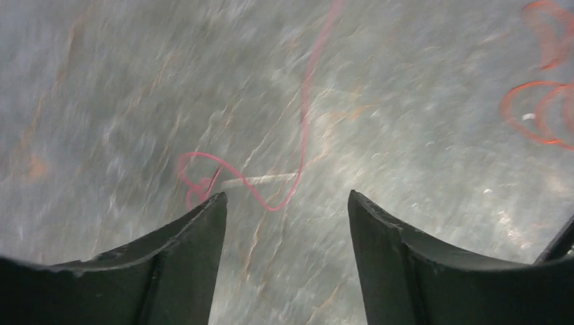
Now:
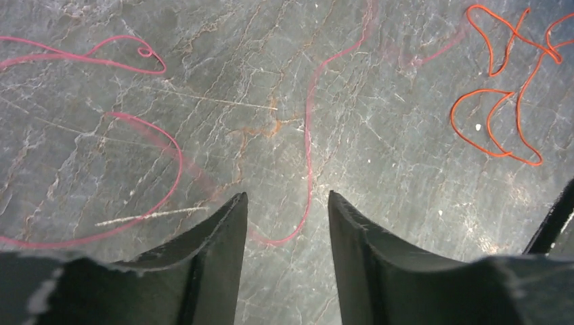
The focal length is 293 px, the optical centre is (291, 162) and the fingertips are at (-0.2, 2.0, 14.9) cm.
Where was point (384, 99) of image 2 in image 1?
[446, 90]
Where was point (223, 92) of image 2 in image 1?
[319, 80]
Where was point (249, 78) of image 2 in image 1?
[339, 69]
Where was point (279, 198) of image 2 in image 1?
[356, 169]
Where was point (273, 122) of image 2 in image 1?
[356, 107]
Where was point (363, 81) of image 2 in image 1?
[429, 73]
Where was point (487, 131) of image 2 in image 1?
[537, 119]
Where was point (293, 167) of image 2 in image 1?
[368, 145]
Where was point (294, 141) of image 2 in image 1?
[371, 124]
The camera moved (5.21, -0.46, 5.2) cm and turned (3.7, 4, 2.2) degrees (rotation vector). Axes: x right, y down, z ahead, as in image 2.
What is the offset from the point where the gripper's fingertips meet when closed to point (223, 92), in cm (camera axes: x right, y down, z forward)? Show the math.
Match in image 1: (319, 80)
Lens distortion: small
Without the rotation = (319, 80) rotated by (-3.7, -4, -2.2) degrees = (295, 100)
Parallax in x = 295 - 223 = 72 px
Pixels from centre = 295 - 291 = 4 px
Depth = (focal length * move right - pixels from centre * move ahead) / parallax = (293 * 5.21 - 4 * 5.2) / 72 = (1526.53 - 20.8) / 72 = 1505.73 / 72 = 20.9 cm
Right of the camera = (x - centre x) * depth / focal length = (223 - 291) * 20.9 / 293 = -4.9 cm
Down from the camera = (y - centre y) * depth / focal length = (92 - 162) * 20.9 / 293 = -5.0 cm
Offset = (right, down, depth) - fingertips = (-4.9, -5.0, 20.9) - (-0.2, 2.0, 14.9) = (-4.7, -7.0, 6.0) cm
Would the fingertips close on that exact spot? no
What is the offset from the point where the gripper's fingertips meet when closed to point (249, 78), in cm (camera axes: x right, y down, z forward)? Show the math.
Match in image 1: (339, 69)
Lens distortion: small
Without the rotation = (339, 69) rotated by (-3.7, -4, -2.2) degrees = (314, 89)
Parallax in x = 314 - 249 = 65 px
Pixels from centre = 314 - 291 = 23 px
Depth = (focal length * move right - pixels from centre * move ahead) / parallax = (293 * 5.21 - 23 * 5.2) / 65 = (1526.53 - 119.6) / 65 = 1406.93 / 65 = 21.6 cm
Right of the camera = (x - centre x) * depth / focal length = (249 - 291) * 21.6 / 293 = -3.1 cm
Down from the camera = (y - centre y) * depth / focal length = (78 - 162) * 21.6 / 293 = -6.2 cm
Offset = (right, down, depth) - fingertips = (-3.1, -6.2, 21.6) - (-0.2, 2.0, 14.9) = (-2.9, -8.2, 6.7) cm
Would the fingertips close on that exact spot? no
